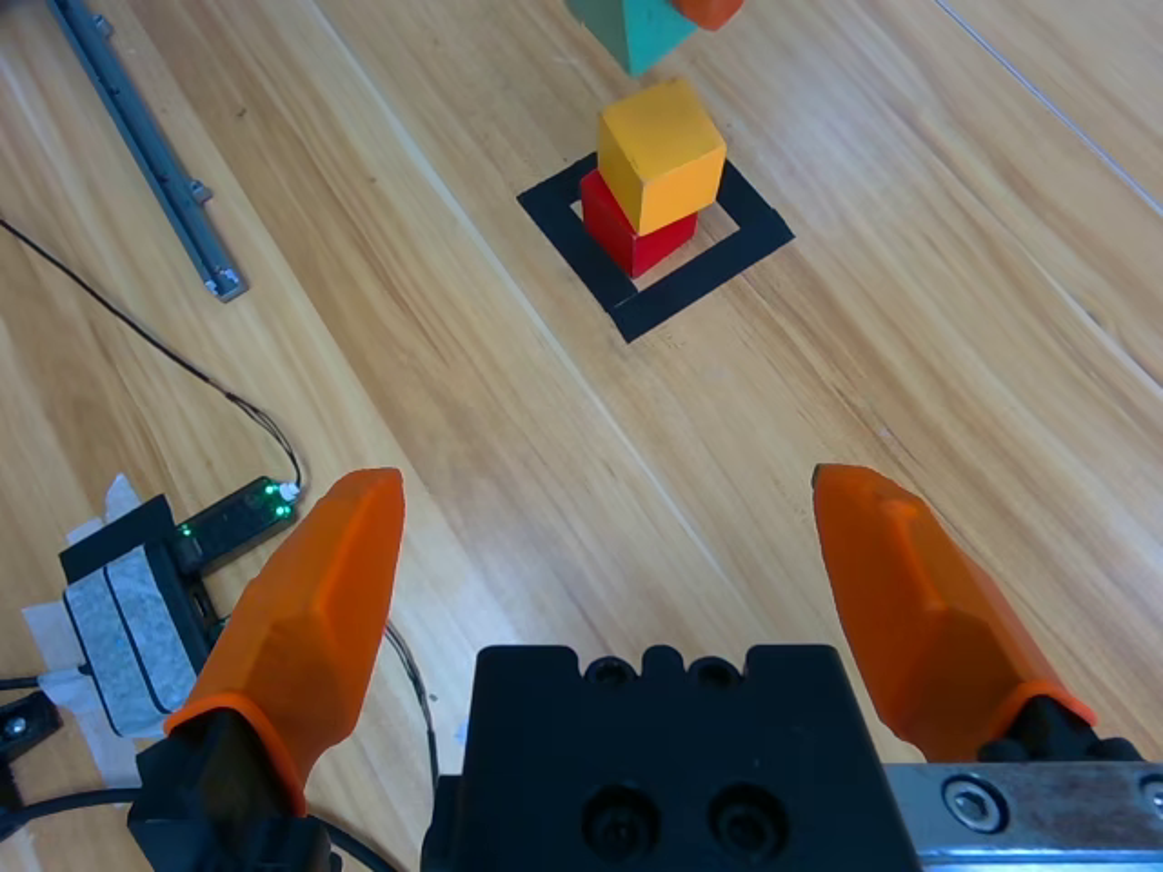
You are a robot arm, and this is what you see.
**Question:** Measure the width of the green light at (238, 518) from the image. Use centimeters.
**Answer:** 2.8 centimeters

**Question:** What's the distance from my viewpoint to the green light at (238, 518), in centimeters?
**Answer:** 32.4 centimeters

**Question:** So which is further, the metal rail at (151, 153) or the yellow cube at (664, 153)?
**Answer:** The metal rail

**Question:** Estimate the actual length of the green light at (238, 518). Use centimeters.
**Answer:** 6.1 centimeters

